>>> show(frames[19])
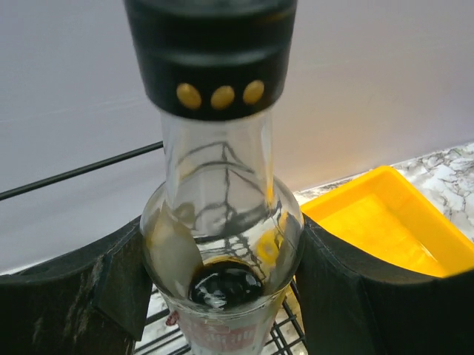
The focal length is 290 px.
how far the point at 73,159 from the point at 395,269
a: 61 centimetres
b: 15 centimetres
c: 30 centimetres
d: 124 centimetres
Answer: c
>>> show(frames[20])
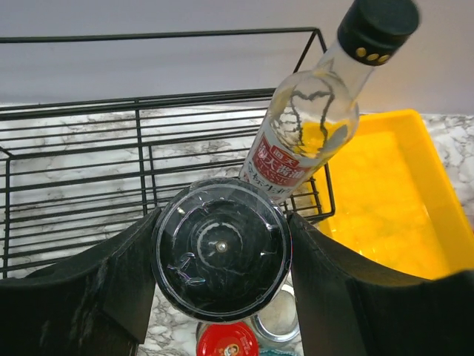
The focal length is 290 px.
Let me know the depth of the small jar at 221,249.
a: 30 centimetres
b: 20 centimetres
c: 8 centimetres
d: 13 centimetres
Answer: d
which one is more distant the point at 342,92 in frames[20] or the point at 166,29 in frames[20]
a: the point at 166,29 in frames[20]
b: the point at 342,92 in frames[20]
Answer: a
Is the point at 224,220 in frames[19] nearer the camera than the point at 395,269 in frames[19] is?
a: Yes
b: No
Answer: b
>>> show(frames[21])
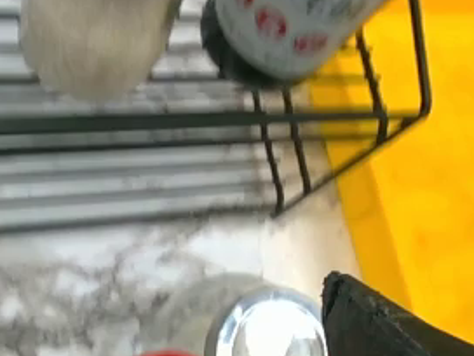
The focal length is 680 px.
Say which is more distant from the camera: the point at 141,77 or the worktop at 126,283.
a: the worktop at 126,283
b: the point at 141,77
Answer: a
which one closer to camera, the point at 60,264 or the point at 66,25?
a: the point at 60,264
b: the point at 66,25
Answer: b
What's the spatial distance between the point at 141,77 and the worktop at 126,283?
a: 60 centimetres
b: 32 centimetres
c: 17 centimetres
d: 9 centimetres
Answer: c
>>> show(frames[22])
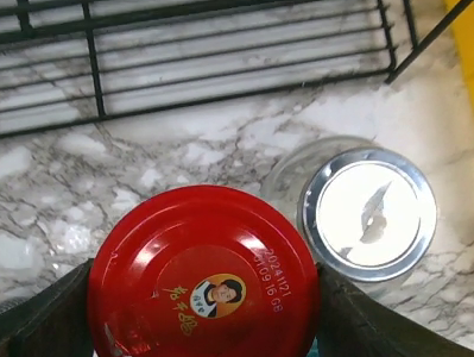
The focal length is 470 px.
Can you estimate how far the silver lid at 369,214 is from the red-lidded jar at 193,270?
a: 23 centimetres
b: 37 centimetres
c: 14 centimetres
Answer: c
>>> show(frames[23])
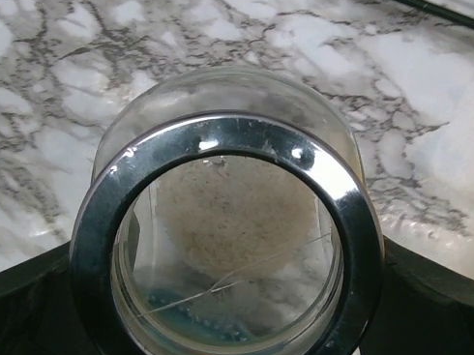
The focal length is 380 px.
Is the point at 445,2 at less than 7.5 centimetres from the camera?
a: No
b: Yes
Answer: a
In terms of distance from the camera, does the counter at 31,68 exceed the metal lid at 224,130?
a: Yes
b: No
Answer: a
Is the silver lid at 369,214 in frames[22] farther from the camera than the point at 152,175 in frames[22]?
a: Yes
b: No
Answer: b
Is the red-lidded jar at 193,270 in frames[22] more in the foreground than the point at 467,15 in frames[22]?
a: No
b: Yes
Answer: b
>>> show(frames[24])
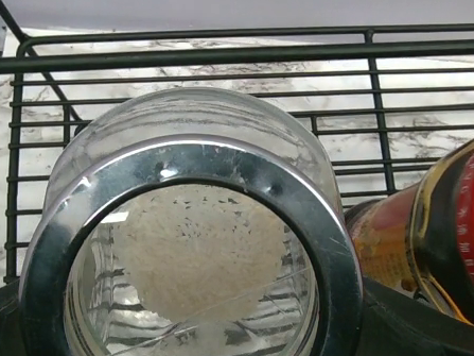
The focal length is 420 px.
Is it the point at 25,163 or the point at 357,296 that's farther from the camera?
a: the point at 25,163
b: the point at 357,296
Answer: a
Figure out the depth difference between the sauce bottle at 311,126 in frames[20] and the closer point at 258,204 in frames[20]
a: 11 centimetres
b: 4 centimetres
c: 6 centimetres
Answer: c
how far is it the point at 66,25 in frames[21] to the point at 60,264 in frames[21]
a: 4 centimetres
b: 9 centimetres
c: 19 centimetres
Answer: c
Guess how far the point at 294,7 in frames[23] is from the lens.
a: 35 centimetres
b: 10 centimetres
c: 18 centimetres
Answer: c
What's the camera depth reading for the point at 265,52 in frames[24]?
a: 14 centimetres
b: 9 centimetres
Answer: a
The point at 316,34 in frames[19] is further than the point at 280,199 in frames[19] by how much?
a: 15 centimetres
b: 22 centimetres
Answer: a
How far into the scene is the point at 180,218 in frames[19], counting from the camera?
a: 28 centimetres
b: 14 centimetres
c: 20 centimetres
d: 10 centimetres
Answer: d
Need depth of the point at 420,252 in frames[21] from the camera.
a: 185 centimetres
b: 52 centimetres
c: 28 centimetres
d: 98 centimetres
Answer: b
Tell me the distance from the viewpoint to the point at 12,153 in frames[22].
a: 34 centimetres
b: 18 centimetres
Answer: a
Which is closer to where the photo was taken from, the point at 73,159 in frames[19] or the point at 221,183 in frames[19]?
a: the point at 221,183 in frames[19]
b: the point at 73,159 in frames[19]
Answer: a
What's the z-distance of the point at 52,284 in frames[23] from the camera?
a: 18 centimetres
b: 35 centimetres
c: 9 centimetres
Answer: c
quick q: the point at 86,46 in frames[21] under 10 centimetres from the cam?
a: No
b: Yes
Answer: a
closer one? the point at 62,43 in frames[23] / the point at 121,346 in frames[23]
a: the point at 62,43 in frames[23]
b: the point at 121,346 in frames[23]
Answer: b
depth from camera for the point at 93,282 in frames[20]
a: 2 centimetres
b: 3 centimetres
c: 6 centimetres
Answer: c
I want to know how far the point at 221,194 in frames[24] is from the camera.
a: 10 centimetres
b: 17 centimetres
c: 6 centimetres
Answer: a
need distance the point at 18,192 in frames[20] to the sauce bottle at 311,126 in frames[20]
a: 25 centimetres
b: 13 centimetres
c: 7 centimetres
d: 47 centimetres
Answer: d
